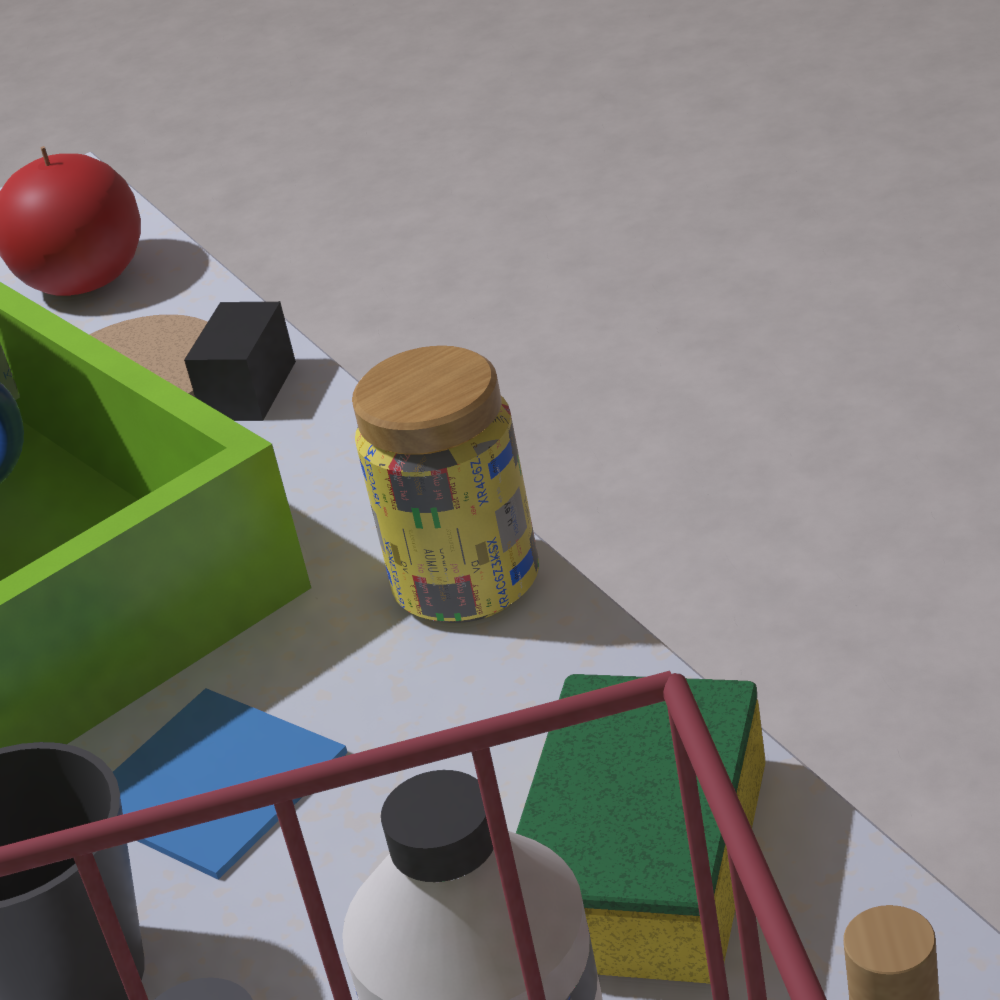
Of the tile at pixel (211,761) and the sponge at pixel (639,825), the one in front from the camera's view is the sponge.
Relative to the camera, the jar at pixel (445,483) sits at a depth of 32.8 inches.
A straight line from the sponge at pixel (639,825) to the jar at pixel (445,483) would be 6.9 inches long.
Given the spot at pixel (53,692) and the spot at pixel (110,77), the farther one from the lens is the spot at pixel (110,77).
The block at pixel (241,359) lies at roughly 39.7 inches from the camera.
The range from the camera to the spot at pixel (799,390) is 89.7 inches.
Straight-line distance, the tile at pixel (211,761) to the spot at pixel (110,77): 100.4 inches.
